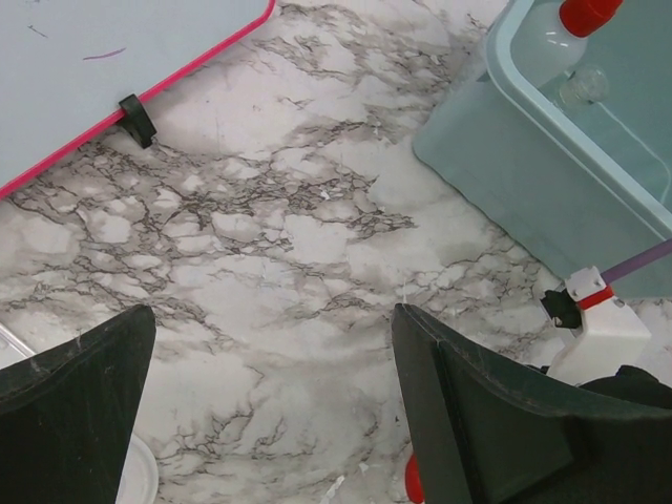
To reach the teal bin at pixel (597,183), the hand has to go right.
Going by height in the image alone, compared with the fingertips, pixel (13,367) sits lower.
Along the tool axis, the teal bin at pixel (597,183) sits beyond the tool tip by 158 mm.
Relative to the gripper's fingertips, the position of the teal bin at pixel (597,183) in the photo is higher.
